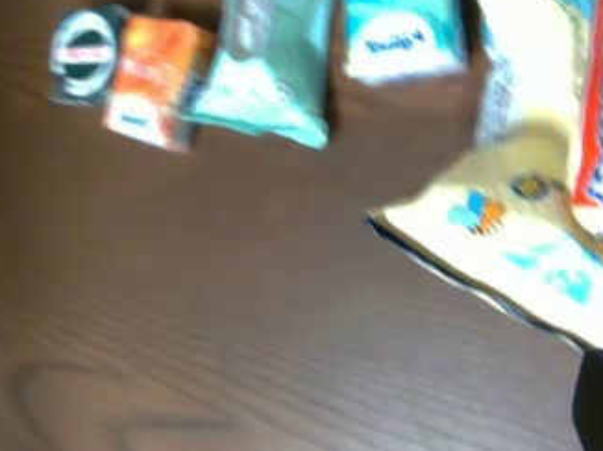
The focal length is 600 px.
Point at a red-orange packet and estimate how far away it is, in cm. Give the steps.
Location: (167, 45)
Edge pixels: (144, 141), (173, 21)
Size in the image = sqrt((173 - 144)^2 + (141 - 21)^2) = 123 px
Real size: about 7.2 cm
Distance from the camera = focal length * real size / size in the image = 600 * 7.2 / 123 = 35.1 cm
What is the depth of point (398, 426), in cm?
29.3
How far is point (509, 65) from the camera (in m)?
0.24
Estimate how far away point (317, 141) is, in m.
0.31
